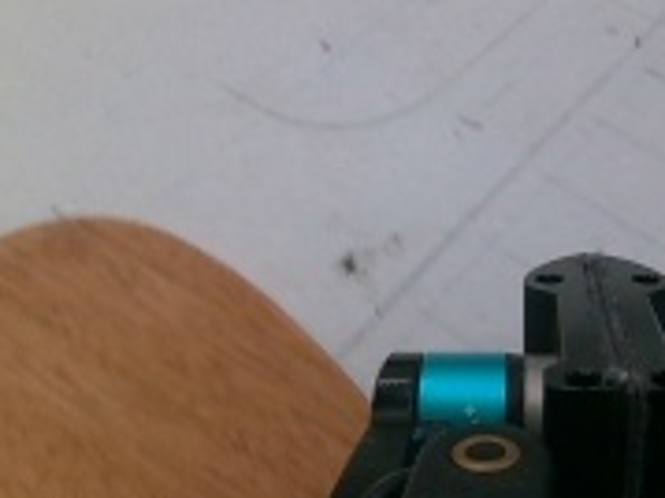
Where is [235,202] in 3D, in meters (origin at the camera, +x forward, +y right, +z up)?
(0.166, -0.018, 0.009)

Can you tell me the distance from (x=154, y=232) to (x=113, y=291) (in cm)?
1.5

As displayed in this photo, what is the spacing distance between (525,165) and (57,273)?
0.089 m

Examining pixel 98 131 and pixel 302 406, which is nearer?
pixel 302 406

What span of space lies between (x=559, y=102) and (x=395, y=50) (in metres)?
0.039

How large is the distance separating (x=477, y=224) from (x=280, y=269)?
0.038 meters

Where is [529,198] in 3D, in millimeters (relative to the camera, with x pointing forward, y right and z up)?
(157, 39, 10)

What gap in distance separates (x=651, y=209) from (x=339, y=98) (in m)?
0.070

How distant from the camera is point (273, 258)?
0.517 feet

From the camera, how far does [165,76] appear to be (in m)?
0.188

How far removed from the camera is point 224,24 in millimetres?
196

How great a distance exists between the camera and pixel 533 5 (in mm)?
188

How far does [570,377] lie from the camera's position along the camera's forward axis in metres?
0.071

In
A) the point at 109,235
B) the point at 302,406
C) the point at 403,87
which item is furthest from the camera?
the point at 403,87

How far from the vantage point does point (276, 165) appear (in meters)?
0.170

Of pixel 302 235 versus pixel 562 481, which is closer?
pixel 562 481

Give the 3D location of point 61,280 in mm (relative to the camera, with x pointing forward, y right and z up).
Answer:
(153, -45, -6)

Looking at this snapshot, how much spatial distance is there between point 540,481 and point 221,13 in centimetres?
16.0

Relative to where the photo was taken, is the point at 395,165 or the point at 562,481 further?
the point at 395,165

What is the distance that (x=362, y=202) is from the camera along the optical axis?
16.2cm

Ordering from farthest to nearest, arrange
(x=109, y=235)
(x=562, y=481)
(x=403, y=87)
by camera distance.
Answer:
(x=403, y=87) → (x=109, y=235) → (x=562, y=481)

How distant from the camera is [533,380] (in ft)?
0.249

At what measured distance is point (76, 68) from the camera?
7.59 inches
